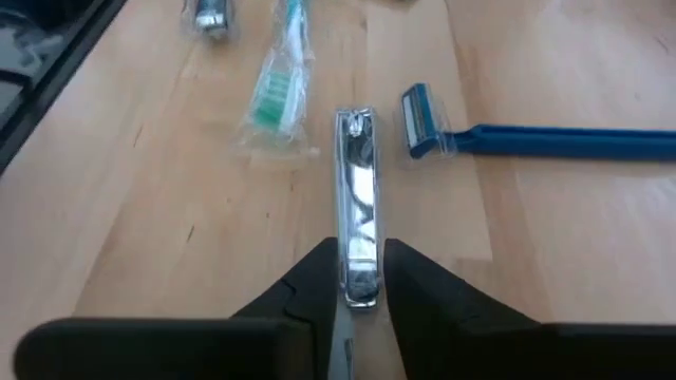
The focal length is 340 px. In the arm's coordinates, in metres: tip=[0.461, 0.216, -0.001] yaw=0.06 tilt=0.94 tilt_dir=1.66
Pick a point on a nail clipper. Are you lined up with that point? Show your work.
Nail clipper: at (356, 215)
Where the gripper would land if lowered vertically: (367, 251)
Error right in the image ≈ -0.003 m
Error up in the image ≈ 0.012 m
Image right, in the arm's axes = (cos(yaw), sin(yaw)) = (cos(0.06), sin(0.06)) = (0.998, 0.060)
Image up, in the arm's axes = (-sin(yaw), cos(yaw)) = (-0.060, 0.998)
Move = error right * image right + error up * image up = -0.003 * (0.998, 0.060) + 0.012 * (-0.060, 0.998) = (-0.004, 0.012) m
New position = tip + move = (0.461, 0.216) + (-0.004, 0.012) = (0.457, 0.228) m
Distance to move = sqrt((-0.004)^2 + 0.012^2) = 0.013 m
Lined up (within 0.02 m)? 0.013 < 0.02, so yes
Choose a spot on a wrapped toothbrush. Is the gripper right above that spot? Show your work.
Wrapped toothbrush: at (277, 96)
Where the gripper would land if lowered vertically: (367, 251)
Error right in the image ≈ -0.034 m
Error up in the image ≈ 0.068 m
Image right, in the arm's axes = (cos(yaw), sin(yaw)) = (cos(0.06), sin(0.06)) = (0.998, 0.060)
Image up, in the arm's axes = (-sin(yaw), cos(yaw)) = (-0.060, 0.998)
Move = error right * image right + error up * image up = -0.034 * (0.998, 0.060) + 0.068 * (-0.060, 0.998) = (-0.038, 0.066) m
New position = tip + move = (0.461, 0.216) + (-0.038, 0.066) = (0.423, 0.282) m
Distance to move = sqrt((-0.038)^2 + 0.066^2) = 0.076 m
Lined up (within 0.02 m)? 0.076 >= 0.02, so no
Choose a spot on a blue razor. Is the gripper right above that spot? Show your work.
Blue razor: at (528, 139)
Where the gripper would land if lowered vertically: (367, 251)
Error right in the image ≈ 0.067 m
Error up in the image ≈ 0.046 m
Image right, in the arm's axes = (cos(yaw), sin(yaw)) = (cos(0.06), sin(0.06)) = (0.998, 0.060)
Image up, in the arm's axes = (-sin(yaw), cos(yaw)) = (-0.060, 0.998)
Move = error right * image right + error up * image up = 0.067 * (0.998, 0.060) + 0.046 * (-0.060, 0.998) = (0.064, 0.050) m
New position = tip + move = (0.461, 0.216) + (0.064, 0.050) = (0.525, 0.266) m
Distance to move = sqrt(0.064^2 + 0.050^2) = 0.081 m
Lined up (within 0.02 m)? 0.081 >= 0.02, so no
